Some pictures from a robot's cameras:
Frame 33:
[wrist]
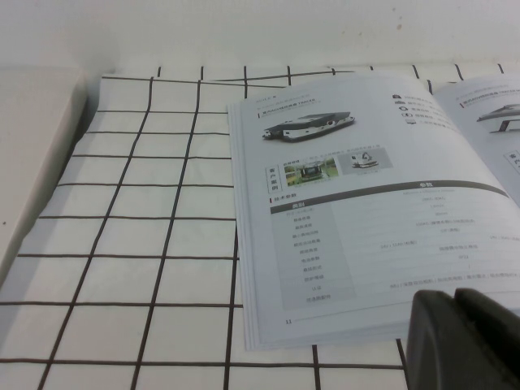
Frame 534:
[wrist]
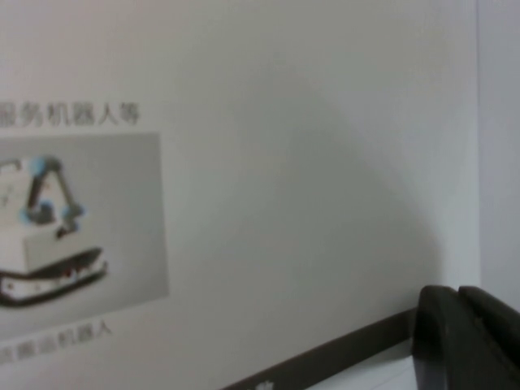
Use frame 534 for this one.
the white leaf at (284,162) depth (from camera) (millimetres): 112
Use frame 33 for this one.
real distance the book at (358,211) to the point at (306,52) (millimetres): 274
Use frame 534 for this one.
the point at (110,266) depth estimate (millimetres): 90
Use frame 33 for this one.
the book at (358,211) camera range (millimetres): 367
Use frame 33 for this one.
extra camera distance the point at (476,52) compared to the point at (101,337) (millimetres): 285
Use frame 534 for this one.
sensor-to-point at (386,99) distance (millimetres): 129
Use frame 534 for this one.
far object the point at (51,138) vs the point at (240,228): point at (240,228)
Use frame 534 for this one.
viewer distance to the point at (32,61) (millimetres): 83
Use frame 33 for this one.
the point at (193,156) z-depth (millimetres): 451
